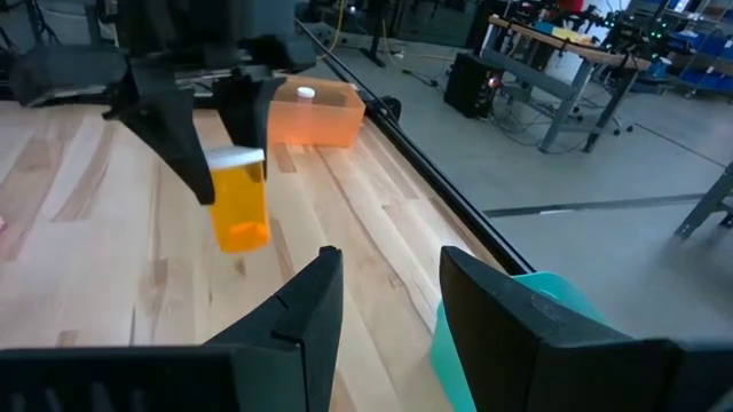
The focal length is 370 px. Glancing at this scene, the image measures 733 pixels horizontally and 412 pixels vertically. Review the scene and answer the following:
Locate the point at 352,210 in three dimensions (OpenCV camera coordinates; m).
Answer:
(-0.014, 0.009, 0.451)

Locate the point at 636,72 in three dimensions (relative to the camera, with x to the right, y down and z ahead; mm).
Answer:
(2140, -1017, 2887)

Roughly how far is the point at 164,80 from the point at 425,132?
113.49 inches

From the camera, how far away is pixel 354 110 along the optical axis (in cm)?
55.1

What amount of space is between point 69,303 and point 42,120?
338mm

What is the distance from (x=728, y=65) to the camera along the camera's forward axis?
459.6 centimetres

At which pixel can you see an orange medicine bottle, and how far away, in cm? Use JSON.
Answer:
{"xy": [239, 197], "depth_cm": 25.6}

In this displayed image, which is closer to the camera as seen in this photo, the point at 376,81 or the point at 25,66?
the point at 25,66

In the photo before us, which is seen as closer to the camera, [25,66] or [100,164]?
[25,66]

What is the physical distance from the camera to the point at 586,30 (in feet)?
10.090

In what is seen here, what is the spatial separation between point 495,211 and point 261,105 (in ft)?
6.872

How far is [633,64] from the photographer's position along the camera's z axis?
2.813 meters

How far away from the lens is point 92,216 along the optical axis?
356mm

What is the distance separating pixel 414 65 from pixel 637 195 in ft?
9.570

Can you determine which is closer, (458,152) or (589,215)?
(589,215)

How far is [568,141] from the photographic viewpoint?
3414mm

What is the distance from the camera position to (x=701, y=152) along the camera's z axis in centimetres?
366.1

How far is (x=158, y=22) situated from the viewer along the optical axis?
20.7cm
